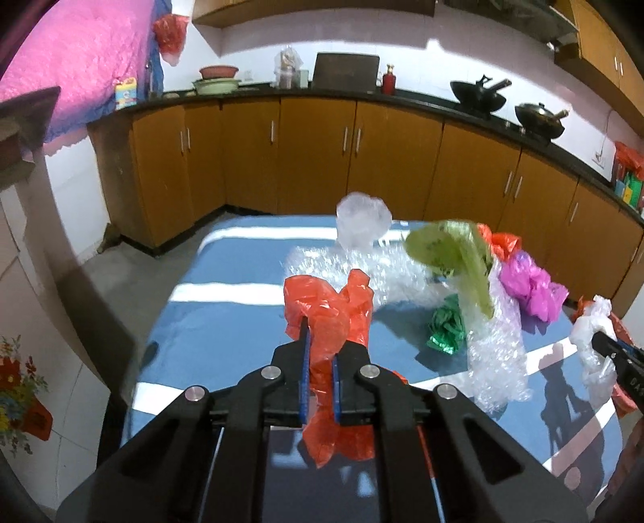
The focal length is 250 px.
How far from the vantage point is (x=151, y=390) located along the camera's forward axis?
0.150 metres

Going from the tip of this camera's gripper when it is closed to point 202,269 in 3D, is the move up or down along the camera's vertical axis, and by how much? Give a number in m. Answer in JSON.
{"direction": "up", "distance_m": 0.025}

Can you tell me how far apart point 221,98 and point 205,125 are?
18.9 cm

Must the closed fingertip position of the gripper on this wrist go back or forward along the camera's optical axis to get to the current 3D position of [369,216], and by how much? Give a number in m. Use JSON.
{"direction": "forward", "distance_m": 0.094}

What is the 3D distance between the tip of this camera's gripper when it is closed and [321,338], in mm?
33

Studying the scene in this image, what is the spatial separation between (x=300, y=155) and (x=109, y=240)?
128.8 centimetres

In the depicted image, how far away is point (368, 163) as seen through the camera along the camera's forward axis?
1.039 metres

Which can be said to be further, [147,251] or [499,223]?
[147,251]

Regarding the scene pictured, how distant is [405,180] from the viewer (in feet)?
3.343

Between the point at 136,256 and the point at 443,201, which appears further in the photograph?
the point at 136,256

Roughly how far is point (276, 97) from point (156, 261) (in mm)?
1030

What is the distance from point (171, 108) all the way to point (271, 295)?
1124 millimetres

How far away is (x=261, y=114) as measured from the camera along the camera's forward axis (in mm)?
1069

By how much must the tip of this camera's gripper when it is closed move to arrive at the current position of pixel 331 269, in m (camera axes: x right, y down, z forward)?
(0.009, -0.028, 0.102)

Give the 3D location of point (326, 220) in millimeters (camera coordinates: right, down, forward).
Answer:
(8, -69, 414)

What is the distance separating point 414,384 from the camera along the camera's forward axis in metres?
0.183

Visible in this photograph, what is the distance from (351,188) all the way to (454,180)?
1.573ft

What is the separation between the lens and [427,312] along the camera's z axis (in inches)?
10.04

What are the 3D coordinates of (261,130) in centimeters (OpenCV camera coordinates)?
(-30.7, -66.9, 112.0)

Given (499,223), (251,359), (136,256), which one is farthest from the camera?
(136,256)

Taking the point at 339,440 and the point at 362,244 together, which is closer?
the point at 339,440

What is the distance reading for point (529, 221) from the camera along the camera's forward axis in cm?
85.4

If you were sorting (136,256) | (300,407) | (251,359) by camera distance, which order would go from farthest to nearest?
(136,256) > (251,359) > (300,407)

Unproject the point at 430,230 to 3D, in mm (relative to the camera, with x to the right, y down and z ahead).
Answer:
(79, -22, 167)

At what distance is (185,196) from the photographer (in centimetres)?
113.3

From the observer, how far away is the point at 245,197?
1383 mm
